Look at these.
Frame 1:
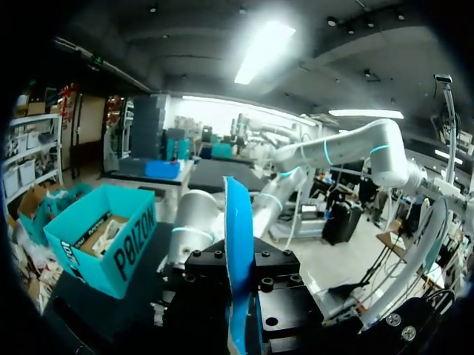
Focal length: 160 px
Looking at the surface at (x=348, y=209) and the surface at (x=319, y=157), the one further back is the surface at (x=348, y=209).
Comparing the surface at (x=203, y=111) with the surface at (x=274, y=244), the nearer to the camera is the surface at (x=274, y=244).
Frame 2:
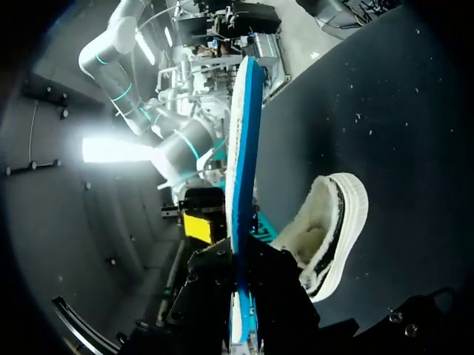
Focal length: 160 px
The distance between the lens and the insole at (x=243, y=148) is 7 centimetres.
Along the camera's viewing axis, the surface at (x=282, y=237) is 22 centimetres out.
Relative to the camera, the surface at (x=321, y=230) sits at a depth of 21 centimetres.
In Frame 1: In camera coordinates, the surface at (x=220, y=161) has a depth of 263 centimetres.
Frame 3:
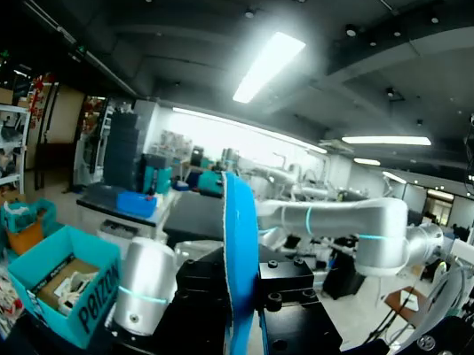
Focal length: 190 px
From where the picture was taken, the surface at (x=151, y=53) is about 291 centimetres away.
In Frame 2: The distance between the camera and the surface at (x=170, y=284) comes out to 286 centimetres.
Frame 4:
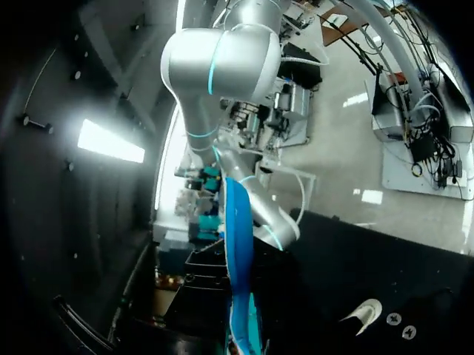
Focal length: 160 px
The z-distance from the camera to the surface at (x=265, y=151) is 274 centimetres.
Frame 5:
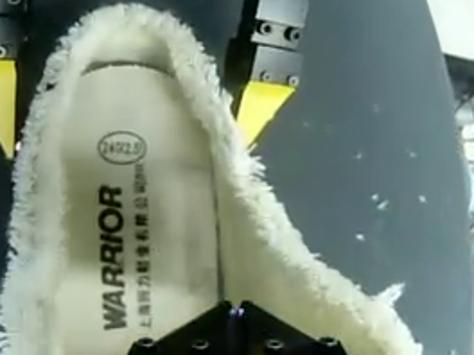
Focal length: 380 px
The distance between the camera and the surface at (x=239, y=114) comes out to 14 centimetres.
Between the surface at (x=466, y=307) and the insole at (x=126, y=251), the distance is 27 centimetres.
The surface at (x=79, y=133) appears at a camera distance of 12 centimetres.
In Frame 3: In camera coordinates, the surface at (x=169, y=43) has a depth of 254 centimetres.
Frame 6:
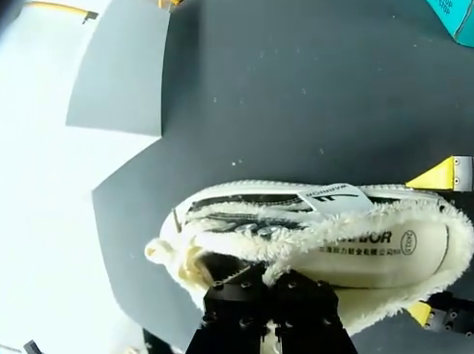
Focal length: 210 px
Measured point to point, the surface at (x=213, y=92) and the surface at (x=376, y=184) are 19 centimetres apart.
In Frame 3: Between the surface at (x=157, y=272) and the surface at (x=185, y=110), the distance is 510 centimetres.
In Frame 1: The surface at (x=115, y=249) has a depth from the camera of 26 centimetres.
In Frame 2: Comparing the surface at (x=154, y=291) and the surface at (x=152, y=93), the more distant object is the surface at (x=152, y=93).
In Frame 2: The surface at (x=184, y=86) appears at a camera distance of 138 centimetres.
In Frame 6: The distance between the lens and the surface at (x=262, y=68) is 19 centimetres.
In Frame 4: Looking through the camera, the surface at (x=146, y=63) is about 226 centimetres away.
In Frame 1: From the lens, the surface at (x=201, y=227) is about 33 centimetres away.
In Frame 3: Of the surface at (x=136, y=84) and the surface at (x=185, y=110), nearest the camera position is the surface at (x=136, y=84).
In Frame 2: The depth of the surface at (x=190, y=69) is 135 centimetres.
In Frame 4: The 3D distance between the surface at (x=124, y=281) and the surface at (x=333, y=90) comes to 514 centimetres.
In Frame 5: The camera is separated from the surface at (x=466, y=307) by 26 centimetres.
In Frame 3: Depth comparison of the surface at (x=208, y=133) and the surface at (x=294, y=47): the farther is the surface at (x=208, y=133).
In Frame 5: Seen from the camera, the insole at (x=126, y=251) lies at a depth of 13 centimetres.
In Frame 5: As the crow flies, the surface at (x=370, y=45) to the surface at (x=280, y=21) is 13 centimetres.
